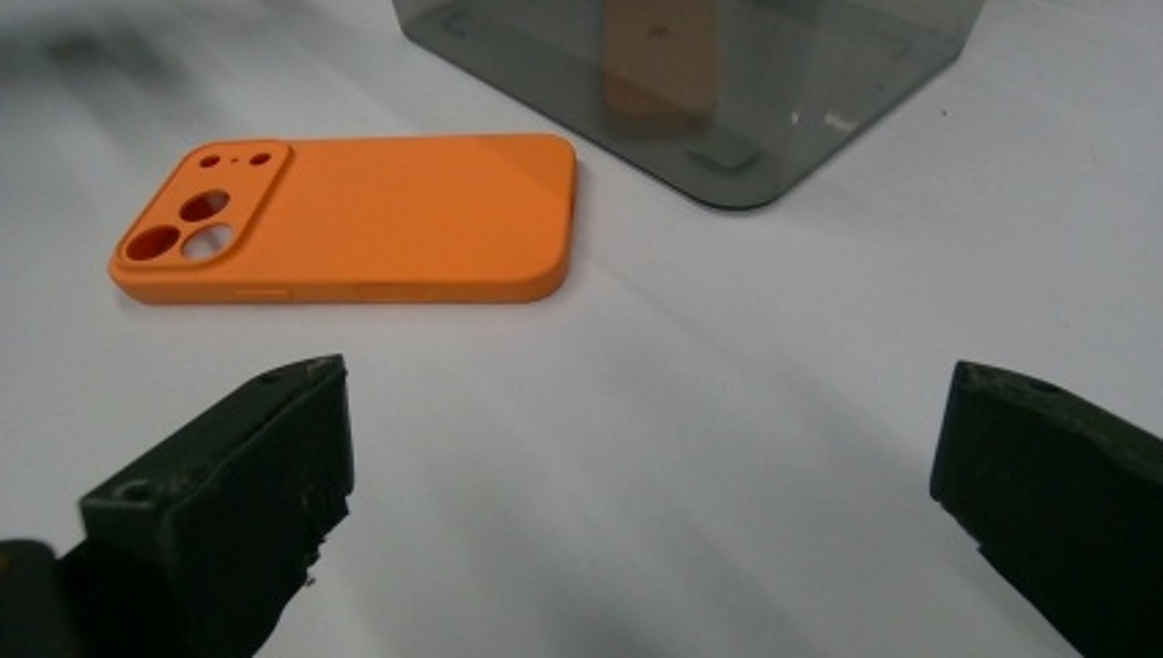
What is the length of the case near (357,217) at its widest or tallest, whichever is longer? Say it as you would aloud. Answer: One hundred forty-nine millimetres
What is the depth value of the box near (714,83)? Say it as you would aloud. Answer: Two hundred fifty-one millimetres
